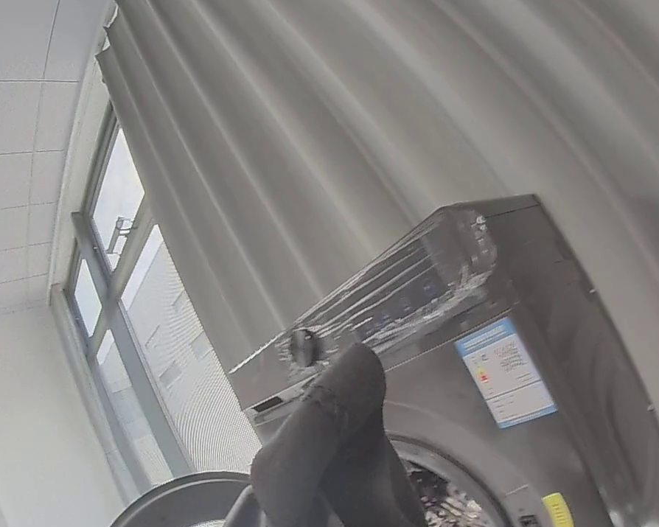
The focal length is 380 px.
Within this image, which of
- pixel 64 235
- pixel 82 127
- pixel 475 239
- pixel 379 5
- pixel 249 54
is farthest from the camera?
pixel 64 235

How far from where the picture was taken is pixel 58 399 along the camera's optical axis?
3220mm

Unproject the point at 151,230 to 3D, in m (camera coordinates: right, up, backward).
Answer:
(-1.125, 0.222, -2.271)

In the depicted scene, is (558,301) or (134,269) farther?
(134,269)

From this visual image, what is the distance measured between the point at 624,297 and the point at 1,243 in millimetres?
3905

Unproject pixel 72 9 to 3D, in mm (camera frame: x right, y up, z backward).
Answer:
(-1338, 1407, -1571)

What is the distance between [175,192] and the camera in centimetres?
142.3

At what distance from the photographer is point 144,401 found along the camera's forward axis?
2568 mm

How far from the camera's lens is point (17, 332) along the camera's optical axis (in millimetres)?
3304

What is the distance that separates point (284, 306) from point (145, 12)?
155.4 cm

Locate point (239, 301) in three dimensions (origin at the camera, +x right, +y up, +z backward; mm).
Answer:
(-310, -130, -1303)

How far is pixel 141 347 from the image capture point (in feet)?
8.832

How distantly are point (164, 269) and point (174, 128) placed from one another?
3.666 feet

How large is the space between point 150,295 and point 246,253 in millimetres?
1611

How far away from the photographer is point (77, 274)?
3500mm

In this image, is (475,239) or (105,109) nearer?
(475,239)

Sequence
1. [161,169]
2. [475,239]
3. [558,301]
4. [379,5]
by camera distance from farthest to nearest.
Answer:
[161,169], [379,5], [558,301], [475,239]

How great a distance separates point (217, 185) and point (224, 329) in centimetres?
53.7

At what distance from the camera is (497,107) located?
2.360 ft

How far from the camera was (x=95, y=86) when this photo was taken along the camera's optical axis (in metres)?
2.075

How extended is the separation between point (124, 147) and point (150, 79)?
103.5cm

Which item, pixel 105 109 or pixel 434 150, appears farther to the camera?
pixel 105 109

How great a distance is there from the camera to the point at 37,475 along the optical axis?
2.688 metres
